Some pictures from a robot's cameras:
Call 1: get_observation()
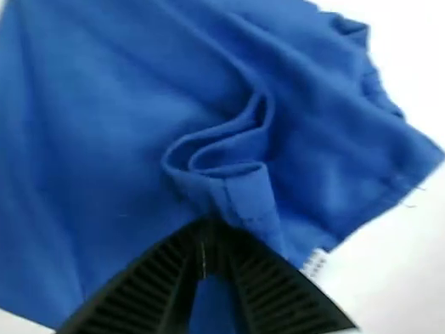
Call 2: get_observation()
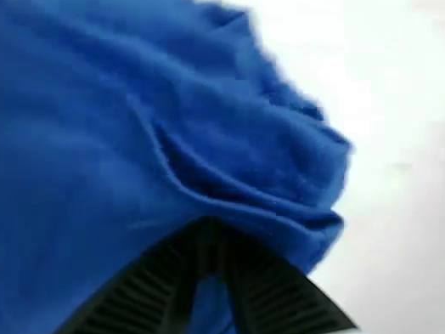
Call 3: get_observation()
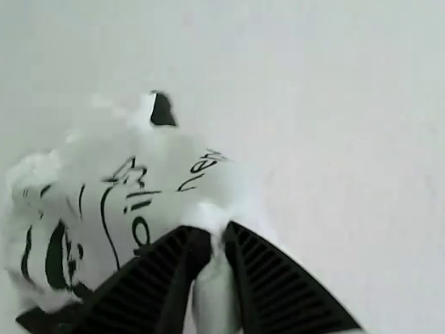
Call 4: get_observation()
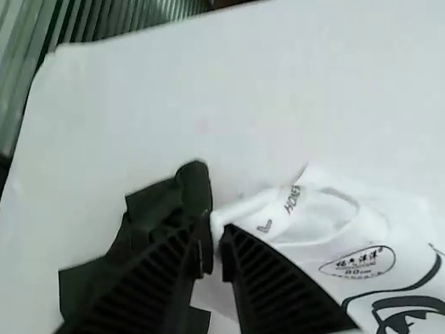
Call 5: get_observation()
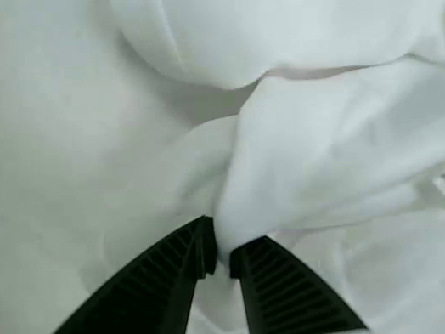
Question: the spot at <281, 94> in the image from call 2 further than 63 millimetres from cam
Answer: yes

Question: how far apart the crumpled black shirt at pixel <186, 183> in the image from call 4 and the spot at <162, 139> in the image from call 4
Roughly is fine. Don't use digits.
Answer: ninety-one millimetres

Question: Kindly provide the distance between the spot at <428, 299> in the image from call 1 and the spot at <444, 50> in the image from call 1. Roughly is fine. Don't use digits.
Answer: one hundred twenty-seven millimetres

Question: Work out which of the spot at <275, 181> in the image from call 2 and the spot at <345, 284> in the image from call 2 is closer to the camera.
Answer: the spot at <275, 181> in the image from call 2

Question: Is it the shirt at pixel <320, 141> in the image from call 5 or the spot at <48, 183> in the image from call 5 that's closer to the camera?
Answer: the shirt at pixel <320, 141> in the image from call 5

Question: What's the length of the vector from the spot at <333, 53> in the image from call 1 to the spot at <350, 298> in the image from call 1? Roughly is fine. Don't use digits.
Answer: one hundred thirty millimetres

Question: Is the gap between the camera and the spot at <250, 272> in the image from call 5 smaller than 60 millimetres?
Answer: no

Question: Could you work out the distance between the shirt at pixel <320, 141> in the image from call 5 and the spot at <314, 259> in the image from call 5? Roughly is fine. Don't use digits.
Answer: fifty-one millimetres

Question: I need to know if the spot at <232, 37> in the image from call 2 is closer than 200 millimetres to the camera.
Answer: yes

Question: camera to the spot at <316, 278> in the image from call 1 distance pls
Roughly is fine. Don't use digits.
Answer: one hundred eighty-seven millimetres

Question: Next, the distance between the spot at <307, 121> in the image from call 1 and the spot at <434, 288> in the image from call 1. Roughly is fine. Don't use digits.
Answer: one hundred twenty-six millimetres

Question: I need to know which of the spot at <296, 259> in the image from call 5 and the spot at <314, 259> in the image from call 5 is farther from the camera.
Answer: the spot at <314, 259> in the image from call 5

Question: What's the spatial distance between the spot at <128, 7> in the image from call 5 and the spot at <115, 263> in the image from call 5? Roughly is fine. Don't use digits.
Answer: one hundred twelve millimetres

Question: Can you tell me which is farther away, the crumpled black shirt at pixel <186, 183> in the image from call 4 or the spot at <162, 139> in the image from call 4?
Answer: the spot at <162, 139> in the image from call 4

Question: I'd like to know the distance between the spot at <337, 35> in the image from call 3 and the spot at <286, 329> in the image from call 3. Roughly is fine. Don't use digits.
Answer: three hundred twenty-one millimetres

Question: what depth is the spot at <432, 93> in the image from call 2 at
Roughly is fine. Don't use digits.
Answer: one hundred twenty-six millimetres

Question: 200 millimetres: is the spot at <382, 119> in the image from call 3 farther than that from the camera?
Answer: yes

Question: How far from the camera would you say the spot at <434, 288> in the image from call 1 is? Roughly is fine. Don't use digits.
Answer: one hundred eighty-nine millimetres

